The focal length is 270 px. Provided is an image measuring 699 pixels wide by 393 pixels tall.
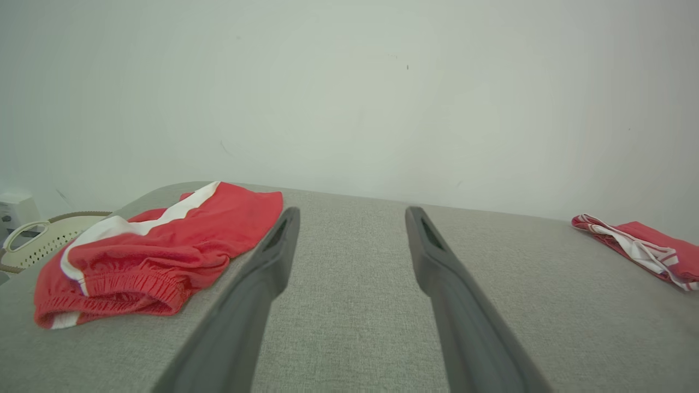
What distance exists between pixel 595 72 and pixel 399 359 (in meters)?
0.704

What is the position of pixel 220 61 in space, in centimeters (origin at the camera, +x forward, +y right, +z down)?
(54.8, -26.4, -26.4)

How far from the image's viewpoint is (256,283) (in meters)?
0.073

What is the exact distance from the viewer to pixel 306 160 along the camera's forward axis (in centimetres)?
61.6

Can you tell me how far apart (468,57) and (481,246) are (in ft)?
1.316

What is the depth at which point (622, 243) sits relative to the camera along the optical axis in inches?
15.18

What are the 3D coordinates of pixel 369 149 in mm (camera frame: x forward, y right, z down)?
(606, 50, -88)

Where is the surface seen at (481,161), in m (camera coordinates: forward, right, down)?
(0.614, 0.311, -0.063)

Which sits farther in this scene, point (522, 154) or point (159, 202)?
point (522, 154)

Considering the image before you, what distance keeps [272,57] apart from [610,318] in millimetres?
654

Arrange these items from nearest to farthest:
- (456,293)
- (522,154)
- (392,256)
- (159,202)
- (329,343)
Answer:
(456,293) < (329,343) < (392,256) < (159,202) < (522,154)

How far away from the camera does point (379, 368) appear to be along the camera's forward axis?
194mm

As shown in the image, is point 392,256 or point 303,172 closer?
point 392,256

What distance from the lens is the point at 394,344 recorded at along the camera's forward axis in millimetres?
211

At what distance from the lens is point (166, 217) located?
11.87 inches

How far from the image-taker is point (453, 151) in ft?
1.994

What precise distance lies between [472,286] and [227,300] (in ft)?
0.203

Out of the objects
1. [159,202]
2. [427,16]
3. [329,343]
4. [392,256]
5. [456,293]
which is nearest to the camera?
[456,293]

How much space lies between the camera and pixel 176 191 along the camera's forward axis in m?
0.451

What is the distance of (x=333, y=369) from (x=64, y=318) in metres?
0.215

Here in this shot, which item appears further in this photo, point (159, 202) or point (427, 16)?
point (427, 16)

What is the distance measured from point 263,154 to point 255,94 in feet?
0.431

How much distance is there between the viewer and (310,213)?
39.0 cm
